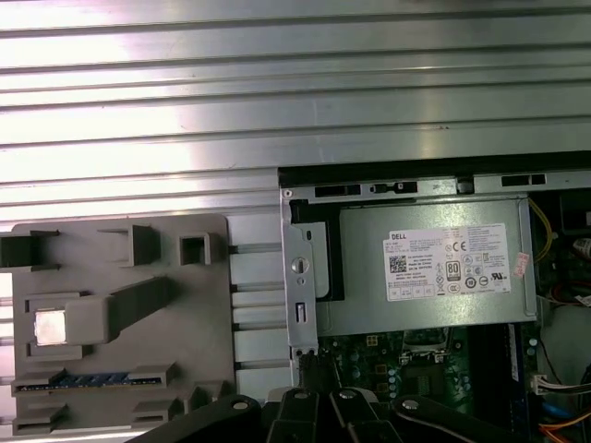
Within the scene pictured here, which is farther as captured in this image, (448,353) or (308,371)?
(448,353)

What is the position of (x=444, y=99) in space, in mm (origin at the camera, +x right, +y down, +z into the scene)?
(160, -136, 390)

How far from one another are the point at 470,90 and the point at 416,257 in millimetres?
263

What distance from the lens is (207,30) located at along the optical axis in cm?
38.6

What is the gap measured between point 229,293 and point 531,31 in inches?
16.95

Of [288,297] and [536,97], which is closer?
[288,297]

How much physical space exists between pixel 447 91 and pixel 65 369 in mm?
490

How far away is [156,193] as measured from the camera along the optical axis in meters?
0.379

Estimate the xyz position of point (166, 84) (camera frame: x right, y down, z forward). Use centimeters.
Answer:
(-13.6, -15.0, 38.4)

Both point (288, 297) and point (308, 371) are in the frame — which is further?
point (288, 297)

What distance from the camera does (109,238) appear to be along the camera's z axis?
0.370m

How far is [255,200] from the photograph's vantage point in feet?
1.251

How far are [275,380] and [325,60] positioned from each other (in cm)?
34.0

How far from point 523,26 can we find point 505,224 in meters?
0.300

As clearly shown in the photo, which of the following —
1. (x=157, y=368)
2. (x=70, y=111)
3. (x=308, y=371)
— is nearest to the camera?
(x=308, y=371)

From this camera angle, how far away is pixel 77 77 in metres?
0.382

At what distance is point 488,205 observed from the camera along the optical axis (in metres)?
0.224

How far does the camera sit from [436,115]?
1.278 ft

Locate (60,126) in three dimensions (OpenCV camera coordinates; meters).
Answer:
(-0.247, -0.104, 0.380)

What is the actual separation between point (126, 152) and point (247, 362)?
0.252 meters

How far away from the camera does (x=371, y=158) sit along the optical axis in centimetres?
38.6

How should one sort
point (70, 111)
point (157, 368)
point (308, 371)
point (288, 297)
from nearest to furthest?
point (308, 371) → point (288, 297) → point (157, 368) → point (70, 111)

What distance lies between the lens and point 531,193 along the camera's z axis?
22.4cm
